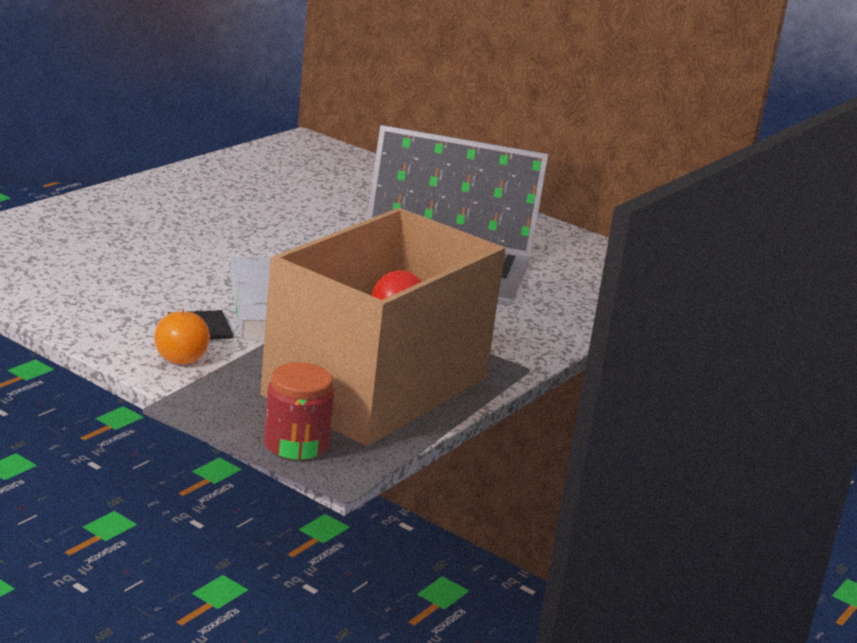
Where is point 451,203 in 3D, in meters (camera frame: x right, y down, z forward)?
(0.043, -0.218, 2.690)

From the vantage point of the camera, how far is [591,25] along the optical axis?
2735mm

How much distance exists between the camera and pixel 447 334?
2103mm

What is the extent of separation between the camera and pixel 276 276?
2.03m

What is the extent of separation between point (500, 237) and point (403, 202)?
0.628 feet

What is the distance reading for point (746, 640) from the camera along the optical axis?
8.173 ft

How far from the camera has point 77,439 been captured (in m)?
3.51

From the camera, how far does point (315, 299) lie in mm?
2002

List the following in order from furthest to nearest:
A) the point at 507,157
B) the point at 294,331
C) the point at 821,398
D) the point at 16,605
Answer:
the point at 16,605 → the point at 507,157 → the point at 821,398 → the point at 294,331

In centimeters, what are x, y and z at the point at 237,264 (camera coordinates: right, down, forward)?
(-32.2, -9.5, 244.3)

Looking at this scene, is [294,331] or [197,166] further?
[197,166]

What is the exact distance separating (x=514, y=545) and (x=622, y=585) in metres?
1.36

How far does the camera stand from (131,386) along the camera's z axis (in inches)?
82.94

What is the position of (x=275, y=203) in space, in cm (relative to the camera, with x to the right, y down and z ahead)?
(-29.6, -23.0, 281.6)

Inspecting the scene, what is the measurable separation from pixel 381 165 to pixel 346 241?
573 mm

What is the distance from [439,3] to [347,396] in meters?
1.18

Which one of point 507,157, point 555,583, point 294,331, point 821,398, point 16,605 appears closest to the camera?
point 555,583

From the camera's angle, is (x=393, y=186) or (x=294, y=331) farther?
(x=393, y=186)

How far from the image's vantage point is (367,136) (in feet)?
10.31

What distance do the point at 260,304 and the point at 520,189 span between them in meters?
0.60

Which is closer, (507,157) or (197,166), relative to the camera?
(507,157)

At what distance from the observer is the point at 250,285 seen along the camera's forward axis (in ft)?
7.80

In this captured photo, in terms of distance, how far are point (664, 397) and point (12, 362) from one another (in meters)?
2.48
